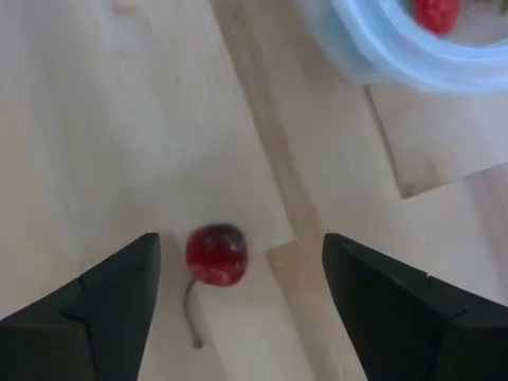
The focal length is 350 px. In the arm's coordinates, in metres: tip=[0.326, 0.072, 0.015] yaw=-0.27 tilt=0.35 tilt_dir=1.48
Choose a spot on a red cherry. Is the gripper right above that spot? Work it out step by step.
Red cherry: pixel (217, 254)
Where the gripper would land: (250, 236)
Gap right in the image ≈ -0.012 m
Gap up in the image ≈ -0.004 m
Image right, in the arm's axes = (cos(yaw), sin(yaw)) = (cos(-0.27), sin(-0.27)) = (0.964, -0.267)
Image up, in the arm's axes = (-sin(yaw), cos(yaw)) = (0.267, 0.964)
Move = gap right × image right + gap up × image up = -0.012 × (0.964, -0.267) + (-0.004) × (0.267, 0.964) = (-0.013, -0.001) m
New position = tip + move = (0.326, 0.072) + (-0.013, -0.001) = (0.313, 0.071) m
Length of the move = √((-0.013)² + (-0.001)²) = 0.013 m
Lined up (within 0.02 m)? 0.013 < 0.02, so yes
